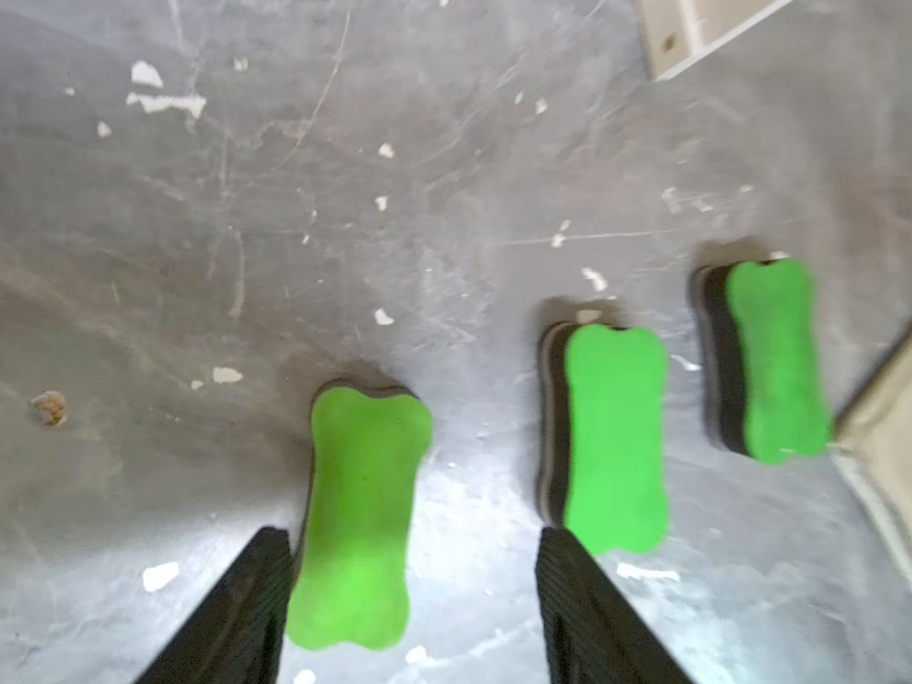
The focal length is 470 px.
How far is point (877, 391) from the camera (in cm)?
20.6
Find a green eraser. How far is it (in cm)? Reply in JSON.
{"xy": [372, 429], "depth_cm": 14.3}
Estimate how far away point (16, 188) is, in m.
0.14
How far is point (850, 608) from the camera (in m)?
0.20
